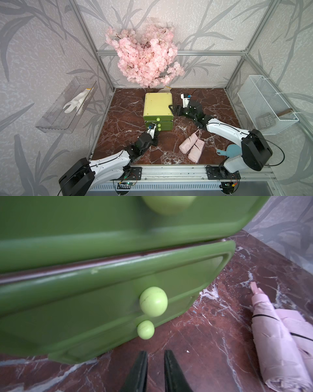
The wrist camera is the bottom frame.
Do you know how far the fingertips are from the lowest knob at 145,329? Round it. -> Looks like 2 inches.
